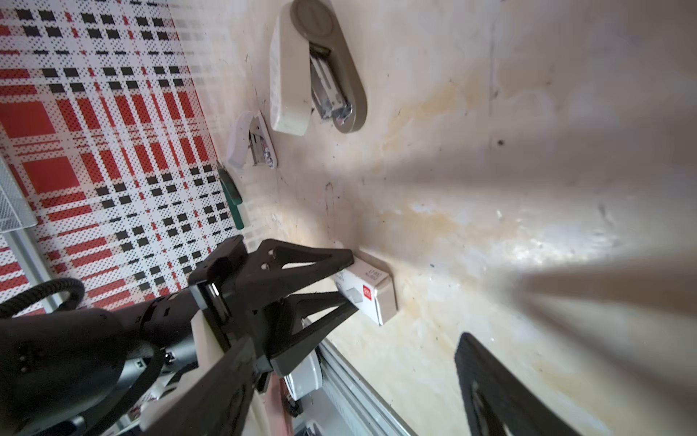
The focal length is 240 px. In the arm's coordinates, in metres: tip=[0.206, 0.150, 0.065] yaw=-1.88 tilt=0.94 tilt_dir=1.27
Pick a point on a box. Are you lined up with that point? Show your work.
Box: pixel (364, 283)
Where the gripper would land if it went straight down: (445, 283)
Offset right in the picture: about -0.048 m
Offset up in the picture: about -0.028 m
Picture right, in the arm's axes = (cos(yaw), sin(yaw)) = (cos(-1.88), sin(-1.88)) = (-0.304, -0.953)
Picture up, in the arm's axes = (-sin(yaw), cos(yaw)) = (0.953, -0.304)
Move = offset right * picture right + offset up * picture up = -0.048 * (-0.304, -0.953) + (-0.028) * (0.953, -0.304) = (-0.012, 0.054) m
Target = tip + move = (0.206, 0.150) + (-0.012, 0.054) = (0.194, 0.204) m
Length of the move = sqrt((-0.012)^2 + 0.054^2) = 0.055 m
Lined up (within 0.02 m)? 0.055 >= 0.02, so no
